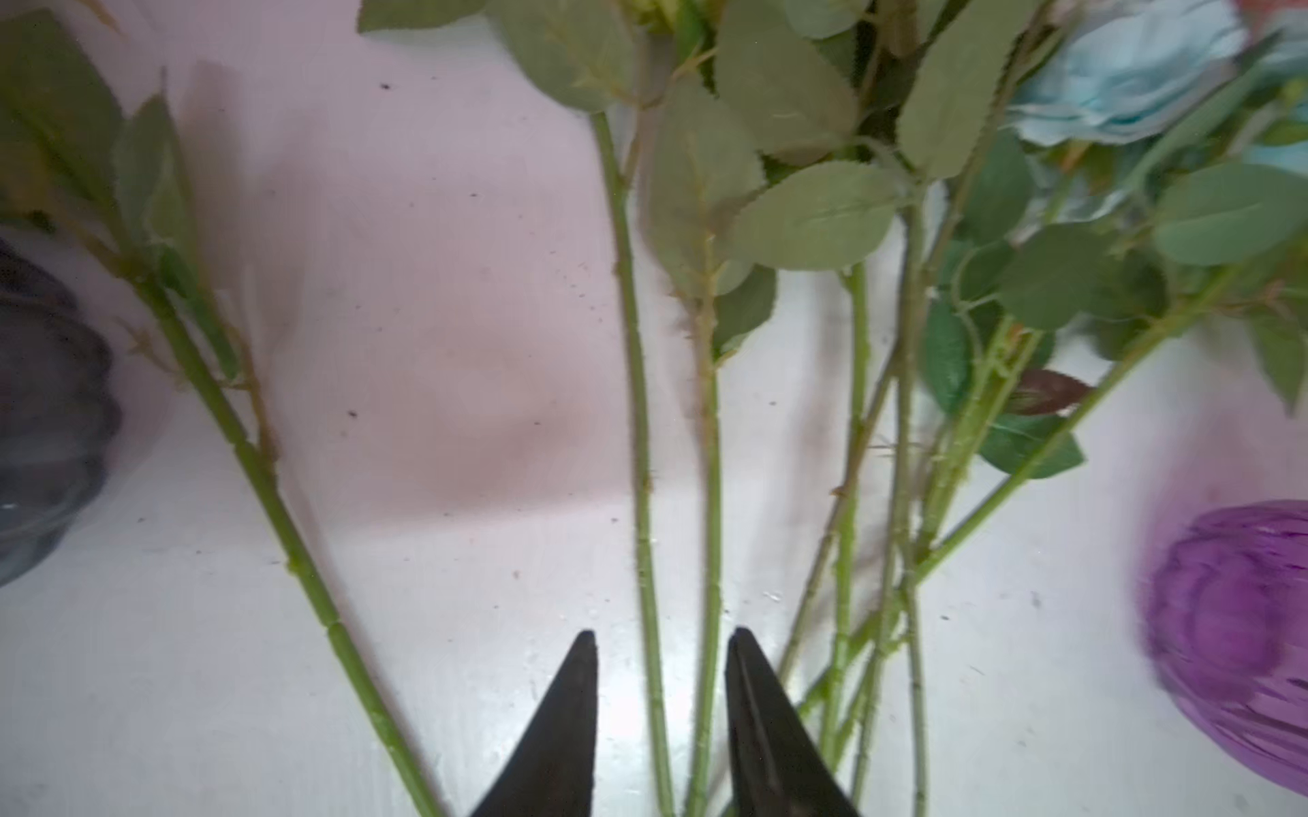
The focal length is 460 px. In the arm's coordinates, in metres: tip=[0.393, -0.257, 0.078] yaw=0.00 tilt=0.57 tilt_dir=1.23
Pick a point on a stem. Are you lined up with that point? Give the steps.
Stem: at (615, 182)
Where the gripper would land: (614, 571)
Offset right in the picture ≈ -0.002 m
Offset up in the picture ≈ 0.126 m
Picture right, in the arm's axes = (cos(yaw), sin(yaw)) = (cos(0.00), sin(0.00)) = (1.000, 0.000)
Picture up, in the arm's axes = (-sin(yaw), cos(yaw)) = (0.000, 1.000)
Move = offset right · picture right + offset up · picture up = -0.002 · (1.000, 0.000) + 0.126 · (0.000, 1.000) = (-0.002, 0.126) m
New position = tip + move = (0.393, -0.257) + (-0.002, 0.126) = (0.391, -0.131) m
Length of the move = √((-0.002)² + 0.126²) = 0.126 m
Lined up (within 0.02 m)? 0.126 ≥ 0.02, so no
